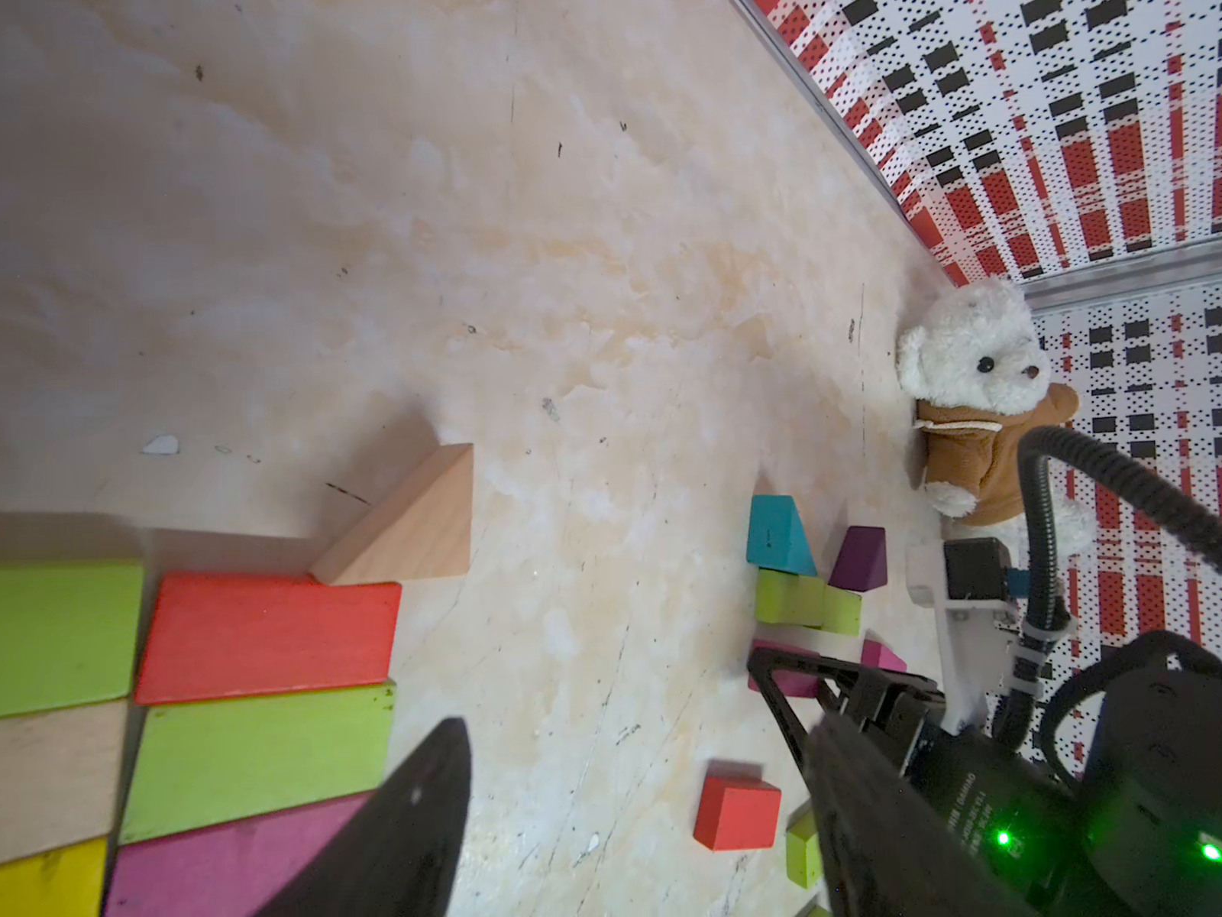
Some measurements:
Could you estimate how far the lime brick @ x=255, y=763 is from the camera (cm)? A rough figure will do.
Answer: 14 centimeters from the camera.
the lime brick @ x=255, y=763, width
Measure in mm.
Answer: About 30 millimeters.
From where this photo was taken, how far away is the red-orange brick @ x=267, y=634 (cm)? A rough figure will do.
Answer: I'd say 14 centimeters.
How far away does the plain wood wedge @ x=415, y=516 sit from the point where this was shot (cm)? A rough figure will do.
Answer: It's about 16 centimeters away.
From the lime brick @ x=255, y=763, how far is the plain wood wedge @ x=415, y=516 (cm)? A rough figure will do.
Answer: It's about 7 centimeters.
